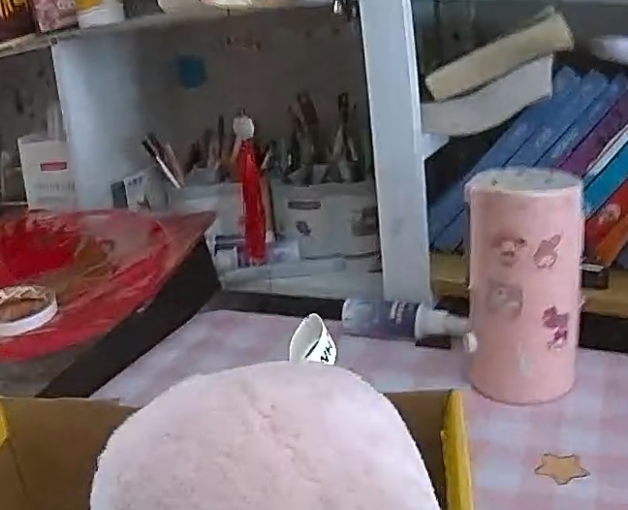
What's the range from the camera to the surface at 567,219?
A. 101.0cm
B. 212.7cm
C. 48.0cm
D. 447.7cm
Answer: C. 48.0cm
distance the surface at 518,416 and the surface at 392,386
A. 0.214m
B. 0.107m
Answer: B. 0.107m
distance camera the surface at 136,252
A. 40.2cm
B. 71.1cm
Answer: B. 71.1cm
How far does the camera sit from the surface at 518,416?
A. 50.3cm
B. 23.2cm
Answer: A. 50.3cm
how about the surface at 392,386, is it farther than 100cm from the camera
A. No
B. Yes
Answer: A. No
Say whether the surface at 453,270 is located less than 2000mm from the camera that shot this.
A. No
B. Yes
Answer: B. Yes
